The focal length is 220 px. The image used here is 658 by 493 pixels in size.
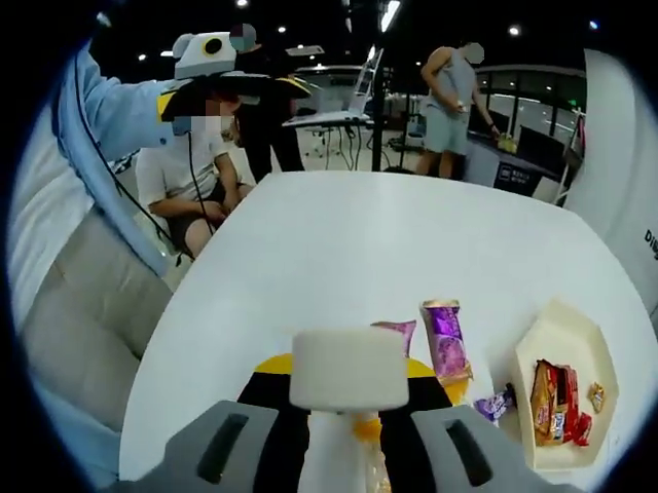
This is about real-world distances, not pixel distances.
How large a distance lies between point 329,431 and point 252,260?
215 millimetres

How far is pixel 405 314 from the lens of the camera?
20.2 centimetres

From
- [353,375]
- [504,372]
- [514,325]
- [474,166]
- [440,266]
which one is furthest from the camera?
[474,166]

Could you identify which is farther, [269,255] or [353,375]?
[269,255]

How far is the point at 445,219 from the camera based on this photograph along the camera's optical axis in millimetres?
346

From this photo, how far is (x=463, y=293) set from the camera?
22.1cm

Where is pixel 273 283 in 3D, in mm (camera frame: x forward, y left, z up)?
(233, 74, -31)

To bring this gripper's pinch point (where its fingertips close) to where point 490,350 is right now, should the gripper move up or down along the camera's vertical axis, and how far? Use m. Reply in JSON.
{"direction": "down", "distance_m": 0.038}

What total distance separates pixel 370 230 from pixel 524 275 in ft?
0.827

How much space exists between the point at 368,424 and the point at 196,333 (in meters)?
0.181

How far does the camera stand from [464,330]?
183mm

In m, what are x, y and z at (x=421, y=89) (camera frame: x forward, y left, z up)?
(1.803, -0.908, 1.887)

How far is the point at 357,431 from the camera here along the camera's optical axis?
0.388 ft

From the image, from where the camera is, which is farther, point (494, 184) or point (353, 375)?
point (494, 184)

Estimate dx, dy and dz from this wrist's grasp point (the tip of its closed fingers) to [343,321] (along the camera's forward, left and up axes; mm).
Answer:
(70, 8, -7)

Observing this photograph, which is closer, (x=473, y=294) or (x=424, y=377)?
(x=424, y=377)

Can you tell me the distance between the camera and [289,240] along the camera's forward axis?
11.58 inches

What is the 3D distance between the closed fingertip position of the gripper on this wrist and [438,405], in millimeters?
75

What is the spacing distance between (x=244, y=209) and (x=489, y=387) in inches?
17.55

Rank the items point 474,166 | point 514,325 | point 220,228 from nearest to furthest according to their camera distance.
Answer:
point 514,325 < point 220,228 < point 474,166

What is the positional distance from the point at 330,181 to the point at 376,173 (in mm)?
131

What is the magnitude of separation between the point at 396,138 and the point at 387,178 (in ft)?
14.573

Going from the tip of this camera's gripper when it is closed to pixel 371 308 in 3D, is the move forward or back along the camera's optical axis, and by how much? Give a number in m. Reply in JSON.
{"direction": "forward", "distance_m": 0.082}

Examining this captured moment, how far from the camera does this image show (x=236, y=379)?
14.7 centimetres

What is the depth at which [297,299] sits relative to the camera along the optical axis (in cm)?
21.7

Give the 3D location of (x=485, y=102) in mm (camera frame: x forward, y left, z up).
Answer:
(2944, -3074, 3270)

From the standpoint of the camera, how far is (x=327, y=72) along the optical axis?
390.0 centimetres
